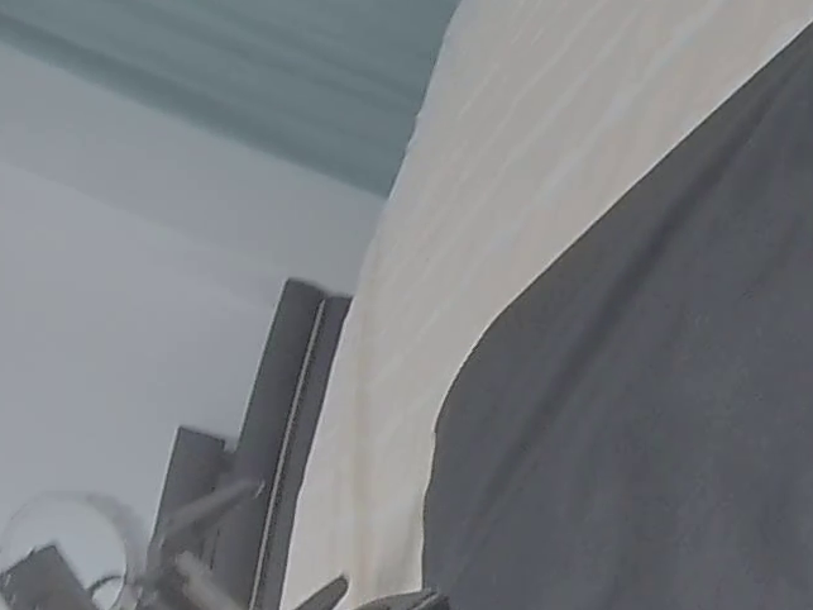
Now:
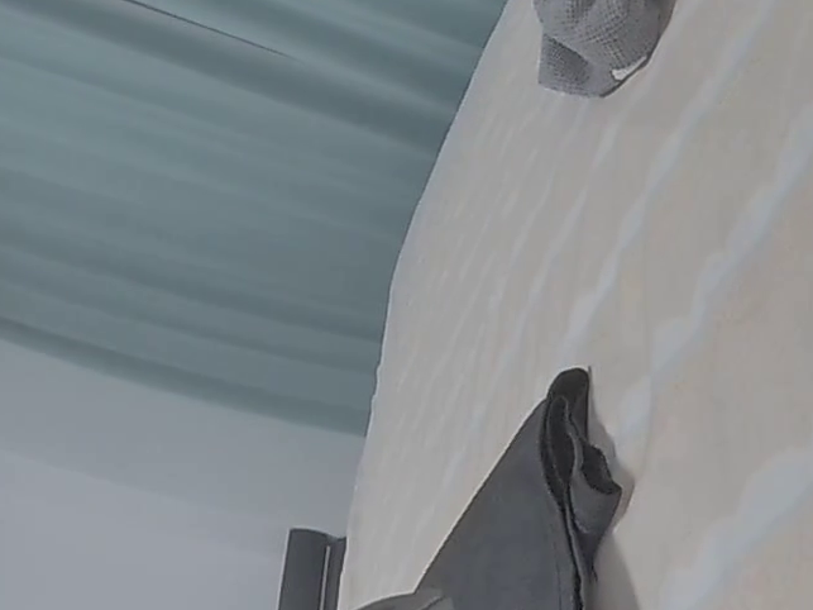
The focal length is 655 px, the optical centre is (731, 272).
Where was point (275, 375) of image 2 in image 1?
[299, 120]
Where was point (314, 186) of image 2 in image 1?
out of view
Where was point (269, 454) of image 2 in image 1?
[280, 202]
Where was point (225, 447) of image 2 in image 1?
[236, 187]
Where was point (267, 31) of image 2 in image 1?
out of view
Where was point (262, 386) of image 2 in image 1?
[284, 130]
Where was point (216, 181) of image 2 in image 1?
out of view
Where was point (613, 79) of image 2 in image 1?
out of view
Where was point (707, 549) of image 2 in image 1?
out of view
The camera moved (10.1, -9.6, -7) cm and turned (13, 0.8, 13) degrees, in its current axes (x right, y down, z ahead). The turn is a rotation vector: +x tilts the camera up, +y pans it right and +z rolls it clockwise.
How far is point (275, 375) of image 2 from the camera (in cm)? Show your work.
In image 1: (299, 120)
Lens distortion: too large to triangulate
Estimated depth ~ 215.2 cm
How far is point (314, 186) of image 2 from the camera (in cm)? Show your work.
In image 1: out of view, so can't triangulate
Estimated depth ~ 167.5 cm
